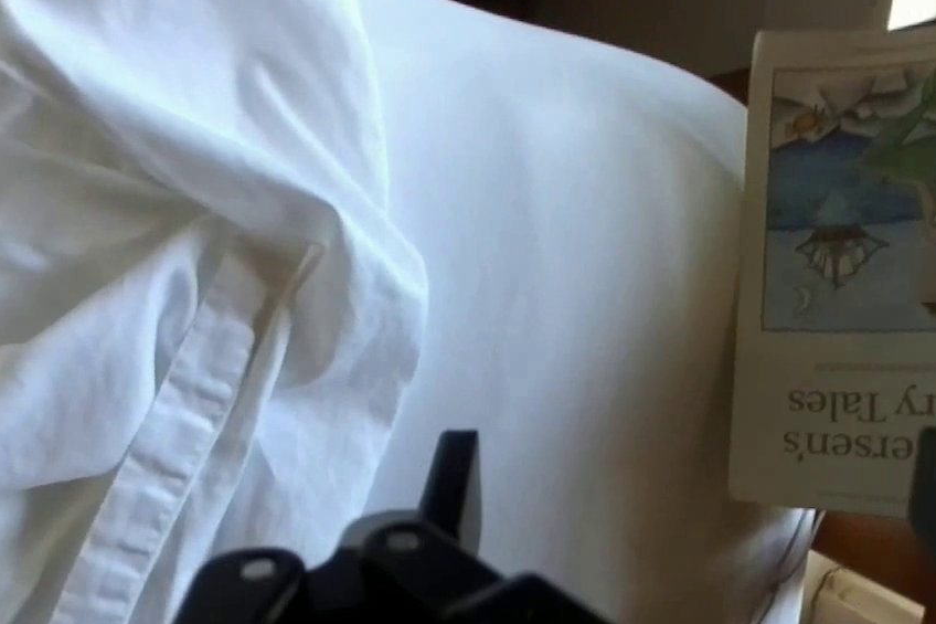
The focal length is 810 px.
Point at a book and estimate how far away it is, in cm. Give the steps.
Position in the image: (904, 209)
Edge pixels: (904, 517), (932, 27)
Apparent span = sqrt((932 - 904)**2 + (517 - 27)**2) = 491 px
Real span ~ 19.7 cm
Depth = focal length * real span / apparent span = 810 * 19.7 / 491 = 32.5 cm
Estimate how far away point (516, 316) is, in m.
0.30
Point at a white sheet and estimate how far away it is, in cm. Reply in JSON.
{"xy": [171, 232], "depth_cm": 23.3}
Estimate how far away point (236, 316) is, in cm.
24.7
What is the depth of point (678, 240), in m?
0.33
